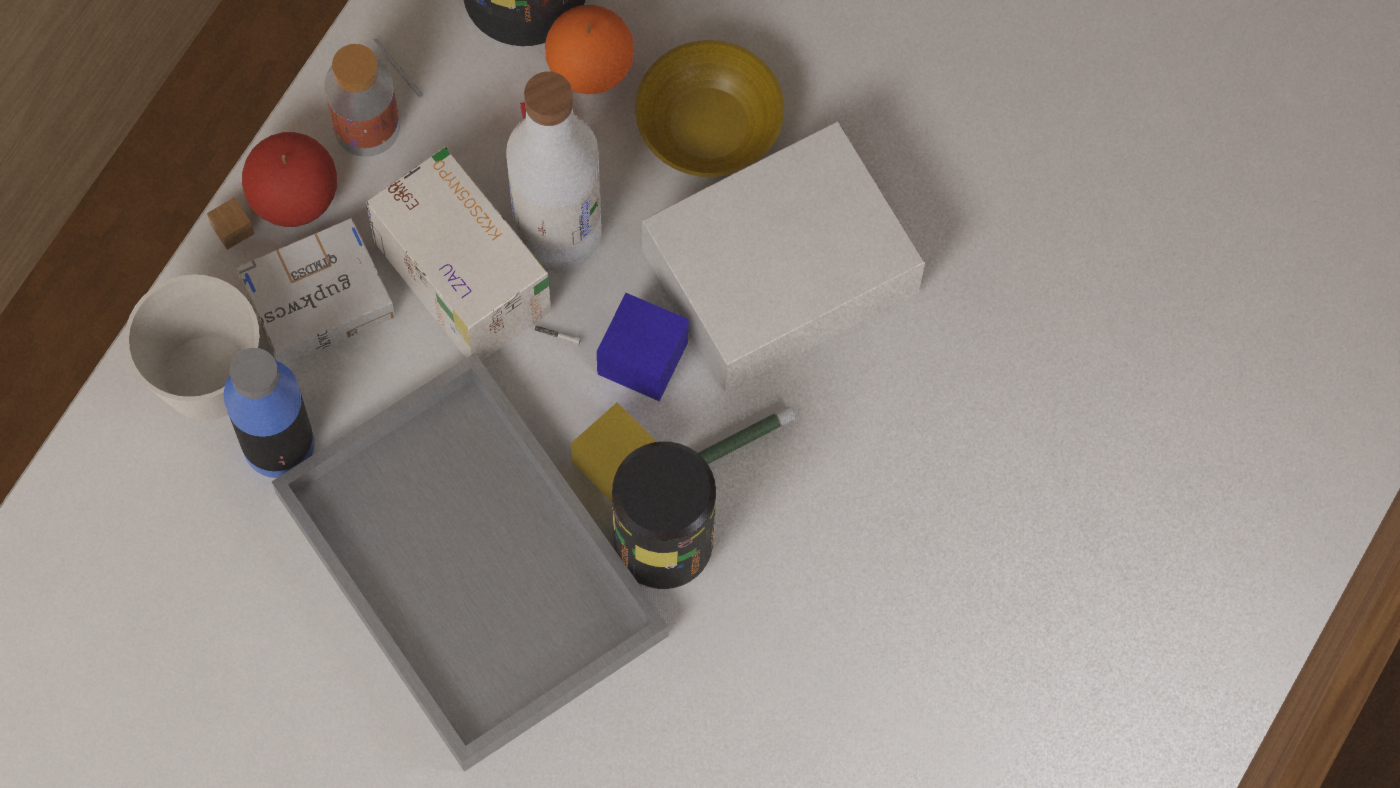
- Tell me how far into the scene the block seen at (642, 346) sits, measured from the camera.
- 2.22 meters.
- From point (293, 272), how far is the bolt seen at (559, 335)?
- 0.18 meters.
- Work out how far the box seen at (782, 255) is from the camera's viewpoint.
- 2.23 meters.
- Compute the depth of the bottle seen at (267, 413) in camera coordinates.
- 2.13 meters.
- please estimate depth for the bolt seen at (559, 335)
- 2.27 meters.
